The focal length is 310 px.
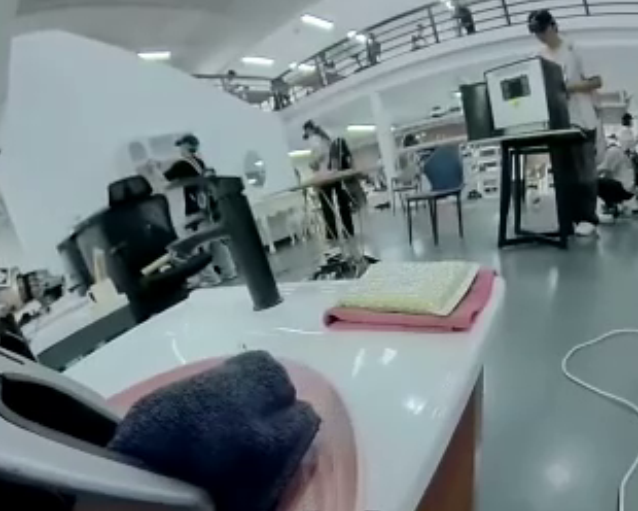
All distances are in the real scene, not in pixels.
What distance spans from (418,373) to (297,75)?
229.80 inches

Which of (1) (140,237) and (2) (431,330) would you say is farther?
(1) (140,237)

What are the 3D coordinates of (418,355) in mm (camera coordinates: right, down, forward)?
(75, 71, 216)

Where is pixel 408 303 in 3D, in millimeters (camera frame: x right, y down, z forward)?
(77, 39, 261)

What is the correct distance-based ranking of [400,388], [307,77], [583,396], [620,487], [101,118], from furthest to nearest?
1. [307,77]
2. [101,118]
3. [583,396]
4. [620,487]
5. [400,388]

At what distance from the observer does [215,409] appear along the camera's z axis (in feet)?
0.355

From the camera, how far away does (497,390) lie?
30.36 inches

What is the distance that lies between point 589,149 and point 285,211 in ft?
11.188

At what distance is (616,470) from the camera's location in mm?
382

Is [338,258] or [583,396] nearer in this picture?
[583,396]

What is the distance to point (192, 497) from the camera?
7.8cm

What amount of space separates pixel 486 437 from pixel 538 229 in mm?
1989

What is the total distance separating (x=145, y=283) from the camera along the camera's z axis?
1.898 meters

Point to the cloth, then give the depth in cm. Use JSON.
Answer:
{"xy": [219, 415], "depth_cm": 10.7}

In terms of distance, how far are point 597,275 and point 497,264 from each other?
586 mm

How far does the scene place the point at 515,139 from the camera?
1.807 meters

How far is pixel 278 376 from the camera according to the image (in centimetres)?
14.0

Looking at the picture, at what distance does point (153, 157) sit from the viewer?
3267 mm
